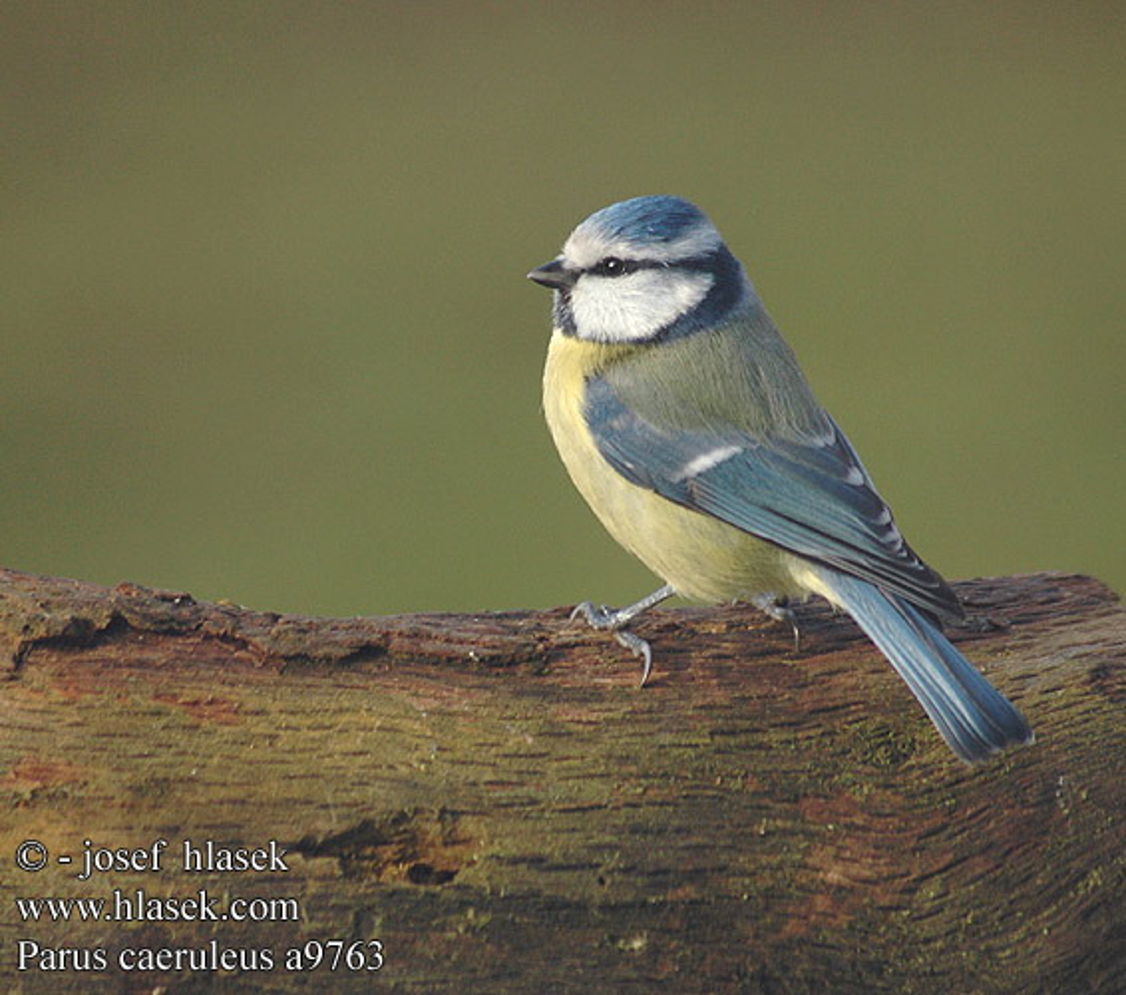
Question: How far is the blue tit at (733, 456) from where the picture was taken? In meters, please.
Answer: 0.33 m

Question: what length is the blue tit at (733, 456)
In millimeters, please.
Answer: 108 mm

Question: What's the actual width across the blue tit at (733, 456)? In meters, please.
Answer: 0.05 m

